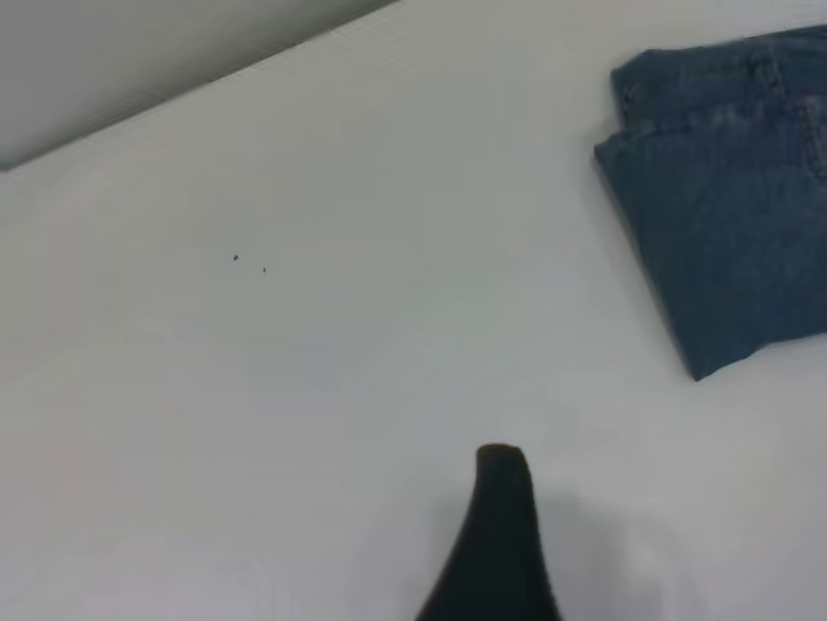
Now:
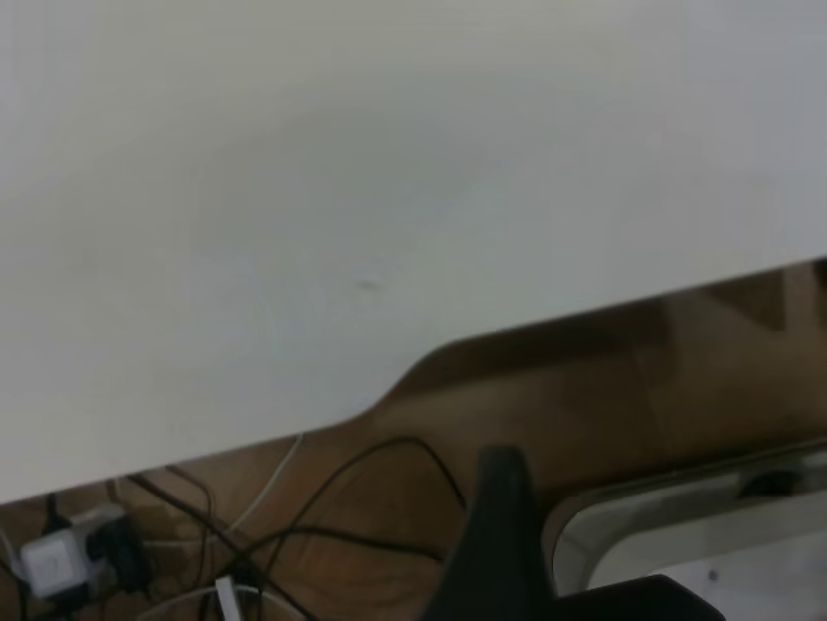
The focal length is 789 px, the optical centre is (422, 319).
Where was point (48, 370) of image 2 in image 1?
out of view
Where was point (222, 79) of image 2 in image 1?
out of view
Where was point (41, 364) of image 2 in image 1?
out of view
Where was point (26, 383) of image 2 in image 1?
out of view
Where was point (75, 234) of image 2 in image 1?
out of view
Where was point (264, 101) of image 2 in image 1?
out of view
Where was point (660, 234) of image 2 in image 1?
out of view
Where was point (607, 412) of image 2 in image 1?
out of view
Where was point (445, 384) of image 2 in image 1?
out of view
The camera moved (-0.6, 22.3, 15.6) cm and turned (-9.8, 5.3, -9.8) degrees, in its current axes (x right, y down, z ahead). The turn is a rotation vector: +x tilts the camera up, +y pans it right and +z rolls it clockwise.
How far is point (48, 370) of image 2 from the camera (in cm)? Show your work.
In image 1: out of view, so can't triangulate
Depth ≈ 34.6 cm
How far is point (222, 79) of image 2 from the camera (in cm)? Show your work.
In image 1: out of view, so can't triangulate
Depth ≈ 37.1 cm
